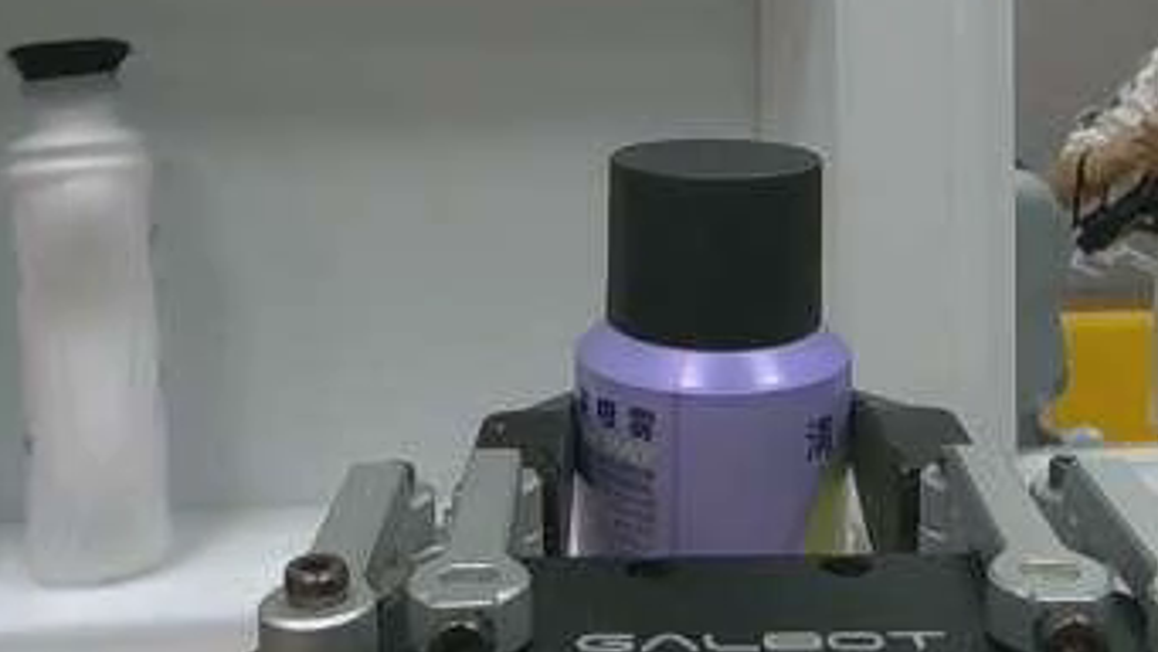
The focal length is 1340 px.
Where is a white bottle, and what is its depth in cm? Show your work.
Pixel: (79, 168)
Edges: (72, 43), (101, 579)
Span in the image = √((101 - 72)² + (579 - 43)²) = 537 px
Physical span ≈ 14.6 cm
Distance = focal length × physical span / span in the image = 1340 × 14.6 / 537 = 36.4 cm
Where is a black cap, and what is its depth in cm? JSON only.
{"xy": [714, 266], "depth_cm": 20.3}
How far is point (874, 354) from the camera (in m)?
0.34
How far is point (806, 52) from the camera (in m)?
0.38
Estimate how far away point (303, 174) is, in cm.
43.3
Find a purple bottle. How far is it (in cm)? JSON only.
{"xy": [714, 385], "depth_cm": 20.0}
